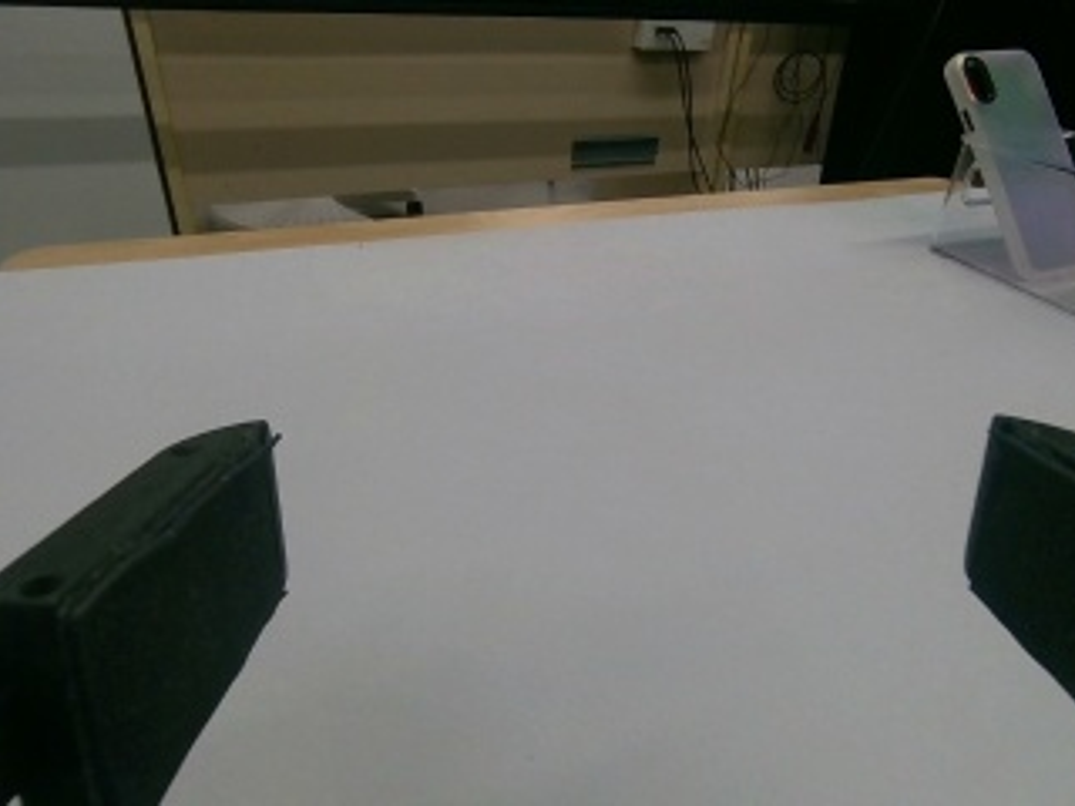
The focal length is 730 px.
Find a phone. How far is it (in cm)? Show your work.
Pixel: (989, 75)
Edge pixels: (983, 53), (1064, 274)
Apparent size = √((1064 - 983)² + (274 - 53)²) = 235 px
True size ≈ 14.6 cm
Distance = focal length · true size / apparent size = 730 · 14.6 / 235 = 45.4 cm
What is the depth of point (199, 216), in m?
1.35
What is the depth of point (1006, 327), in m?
0.38
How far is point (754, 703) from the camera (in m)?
0.18
